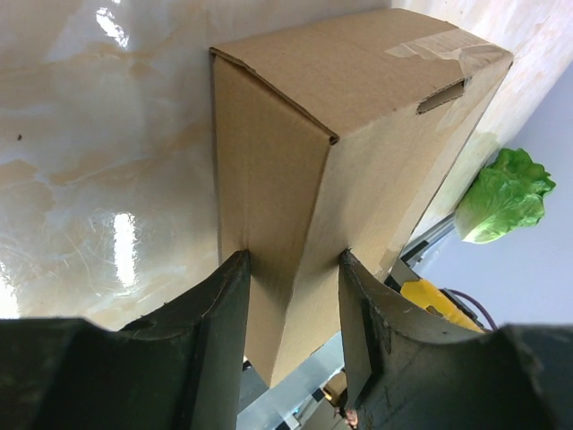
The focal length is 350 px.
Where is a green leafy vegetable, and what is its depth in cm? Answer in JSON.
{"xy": [502, 202], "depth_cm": 52.7}
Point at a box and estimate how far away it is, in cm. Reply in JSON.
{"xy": [346, 116], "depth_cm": 8.0}
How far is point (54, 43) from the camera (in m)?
0.073
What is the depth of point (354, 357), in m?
0.096
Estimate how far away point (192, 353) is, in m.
0.061
